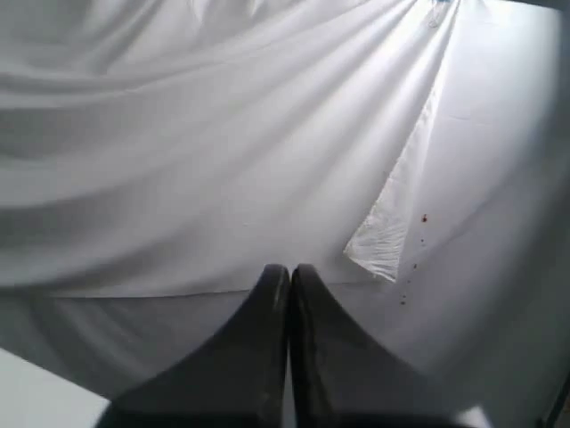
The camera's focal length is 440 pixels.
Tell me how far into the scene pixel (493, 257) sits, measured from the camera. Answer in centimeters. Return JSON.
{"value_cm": 109.7}
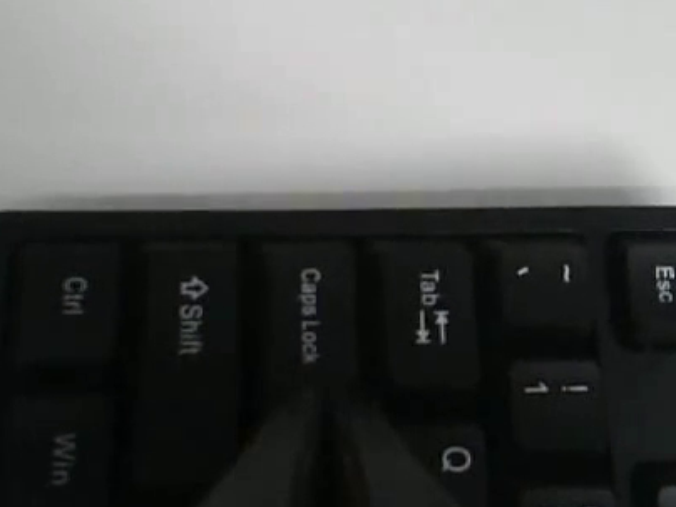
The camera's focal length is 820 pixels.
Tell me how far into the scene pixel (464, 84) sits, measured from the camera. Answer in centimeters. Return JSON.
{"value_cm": 16.5}
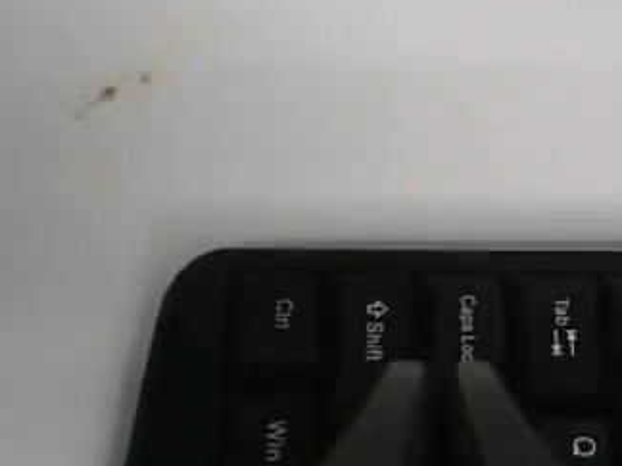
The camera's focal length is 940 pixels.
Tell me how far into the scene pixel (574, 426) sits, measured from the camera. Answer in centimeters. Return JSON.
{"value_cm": 17.8}
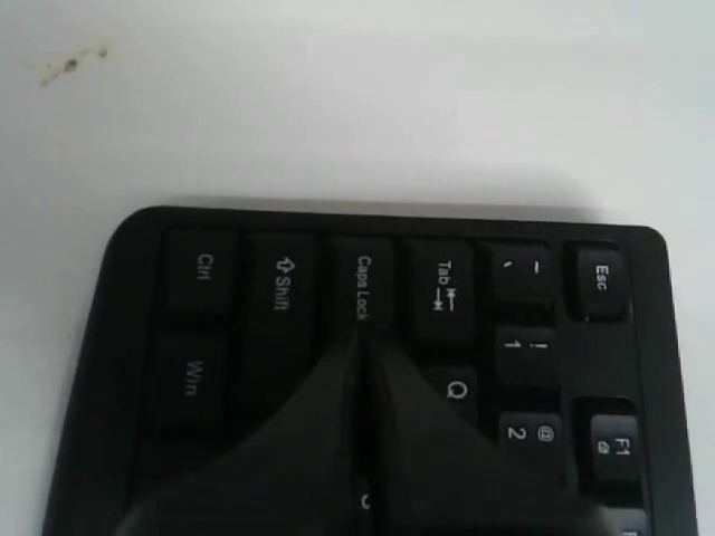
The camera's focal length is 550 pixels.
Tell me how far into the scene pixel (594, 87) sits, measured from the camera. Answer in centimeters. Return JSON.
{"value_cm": 16.9}
